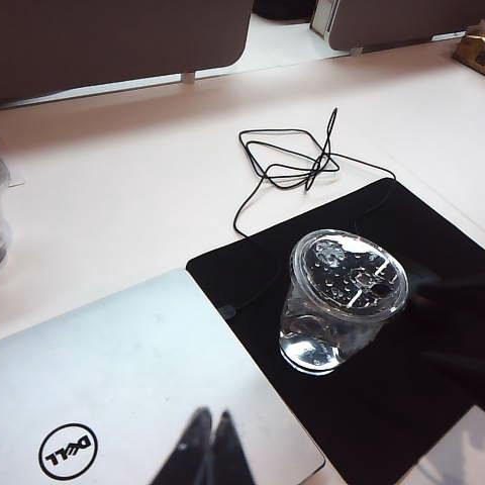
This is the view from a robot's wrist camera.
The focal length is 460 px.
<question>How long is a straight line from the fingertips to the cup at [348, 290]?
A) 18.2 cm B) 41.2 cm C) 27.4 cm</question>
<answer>C)</answer>
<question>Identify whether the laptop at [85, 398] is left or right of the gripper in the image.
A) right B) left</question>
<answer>B)</answer>
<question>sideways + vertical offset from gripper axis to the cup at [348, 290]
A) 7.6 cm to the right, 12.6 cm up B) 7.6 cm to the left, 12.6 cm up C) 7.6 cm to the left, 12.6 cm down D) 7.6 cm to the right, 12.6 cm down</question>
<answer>D)</answer>
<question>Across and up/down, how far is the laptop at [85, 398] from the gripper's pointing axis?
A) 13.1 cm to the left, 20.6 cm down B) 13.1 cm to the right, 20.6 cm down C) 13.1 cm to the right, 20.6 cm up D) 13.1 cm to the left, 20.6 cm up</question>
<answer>A)</answer>
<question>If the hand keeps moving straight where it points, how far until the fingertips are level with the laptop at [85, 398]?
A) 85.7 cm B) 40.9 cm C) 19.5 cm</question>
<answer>C)</answer>
